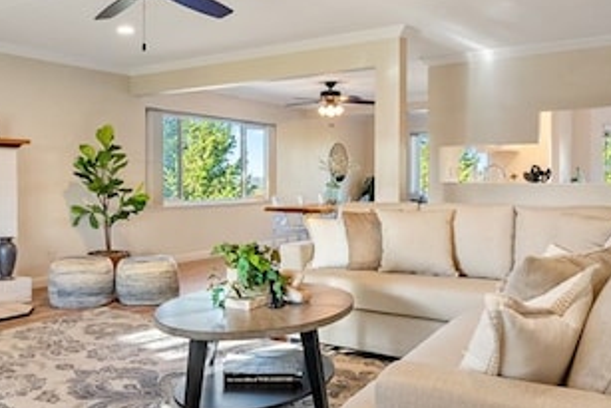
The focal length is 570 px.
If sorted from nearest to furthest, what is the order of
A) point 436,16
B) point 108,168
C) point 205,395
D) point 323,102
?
point 205,395
point 436,16
point 108,168
point 323,102

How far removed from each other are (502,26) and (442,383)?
4.52 meters

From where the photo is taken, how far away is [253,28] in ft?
17.1

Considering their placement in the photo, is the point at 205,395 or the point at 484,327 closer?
the point at 484,327

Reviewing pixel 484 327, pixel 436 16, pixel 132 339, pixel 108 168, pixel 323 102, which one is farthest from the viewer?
pixel 323 102

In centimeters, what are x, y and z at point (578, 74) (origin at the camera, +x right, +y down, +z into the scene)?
(257, -125, 598)

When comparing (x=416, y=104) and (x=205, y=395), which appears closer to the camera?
(x=205, y=395)

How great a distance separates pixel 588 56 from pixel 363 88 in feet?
10.3

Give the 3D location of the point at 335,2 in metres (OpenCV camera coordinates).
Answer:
(0.20, -1.54, 4.49)

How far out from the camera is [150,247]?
24.5ft

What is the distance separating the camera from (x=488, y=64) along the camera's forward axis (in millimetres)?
6360

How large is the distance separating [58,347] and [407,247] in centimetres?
258

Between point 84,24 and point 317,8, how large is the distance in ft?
6.66

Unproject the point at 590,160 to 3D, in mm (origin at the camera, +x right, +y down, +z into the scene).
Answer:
(3390, -531, 7572)

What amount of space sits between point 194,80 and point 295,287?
13.2ft

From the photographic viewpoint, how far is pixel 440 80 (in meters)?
6.62

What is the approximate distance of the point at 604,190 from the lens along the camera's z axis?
5834 millimetres

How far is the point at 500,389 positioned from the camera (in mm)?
1526

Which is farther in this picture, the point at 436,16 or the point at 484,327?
the point at 436,16

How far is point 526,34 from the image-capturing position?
18.7ft

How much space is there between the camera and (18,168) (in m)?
5.67

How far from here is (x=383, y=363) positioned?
3.77 metres

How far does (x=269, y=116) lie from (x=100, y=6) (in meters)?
5.58
